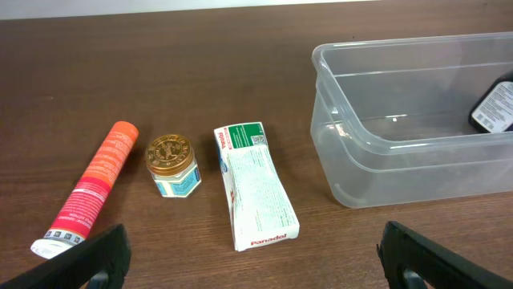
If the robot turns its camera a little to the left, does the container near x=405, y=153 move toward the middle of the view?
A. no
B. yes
A.
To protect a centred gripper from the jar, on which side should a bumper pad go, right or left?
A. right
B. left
B.
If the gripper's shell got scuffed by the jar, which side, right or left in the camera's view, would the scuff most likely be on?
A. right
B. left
B.
